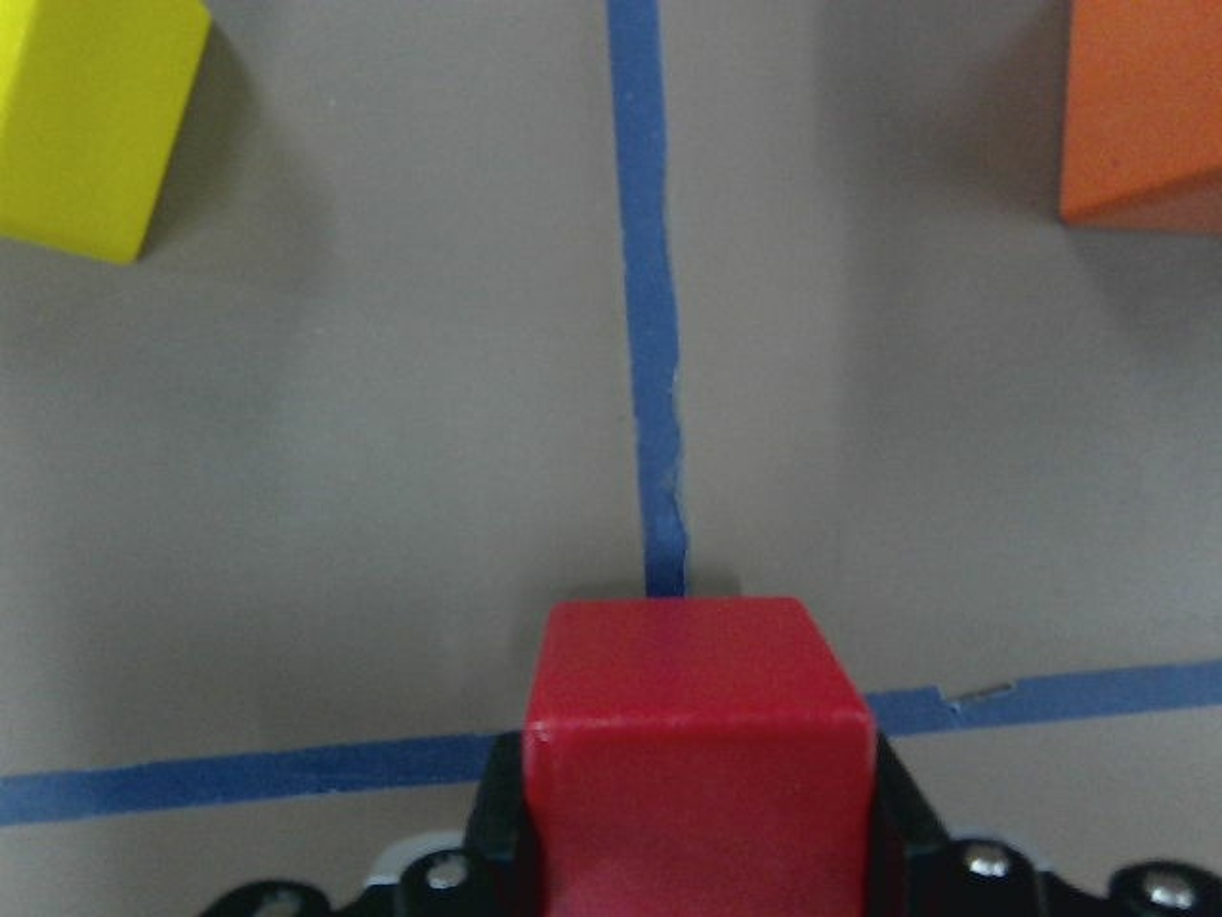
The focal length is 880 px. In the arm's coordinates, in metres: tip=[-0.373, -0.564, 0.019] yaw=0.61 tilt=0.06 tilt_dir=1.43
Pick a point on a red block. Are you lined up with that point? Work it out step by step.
Red block: at (699, 736)
Where the gripper would land: (684, 778)
Gap right in the image ~ -0.002 m
Gap up in the image ~ 0.021 m
Image right, in the arm's axes = (cos(yaw), sin(yaw)) = (cos(0.61), sin(0.61)) = (0.820, 0.573)
Image up, in the arm's axes = (-sin(yaw), cos(yaw)) = (-0.573, 0.820)
Move = gap right * image right + gap up * image up = -0.002 * (0.820, 0.573) + 0.021 * (-0.573, 0.820) = (-0.014, 0.016) m
Goal = tip + move = (-0.373, -0.564) + (-0.014, 0.016) = (-0.387, -0.548) m
Distance to move = sqrt((-0.014)**2 + 0.016**2) = 0.021 m
Lined up (within 0.02 m)? 0.021 >= 0.02, so no
